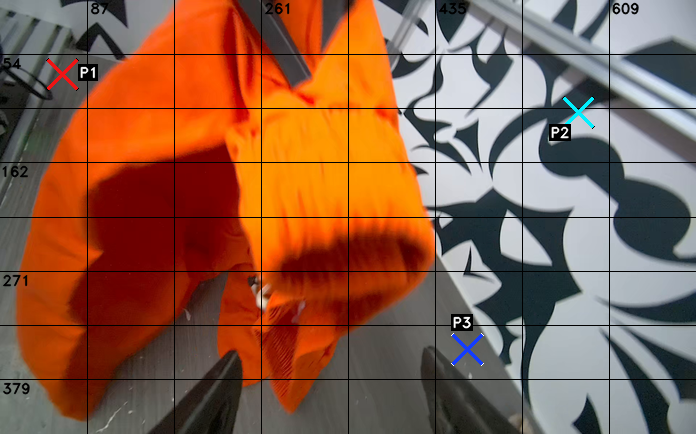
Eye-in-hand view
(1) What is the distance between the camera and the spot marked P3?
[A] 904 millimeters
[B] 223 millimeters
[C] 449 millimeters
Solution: C
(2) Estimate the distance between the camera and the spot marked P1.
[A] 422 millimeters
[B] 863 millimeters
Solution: A
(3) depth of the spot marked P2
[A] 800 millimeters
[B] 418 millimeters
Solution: B
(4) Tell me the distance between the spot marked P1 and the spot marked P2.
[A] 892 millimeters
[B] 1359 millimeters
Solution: A
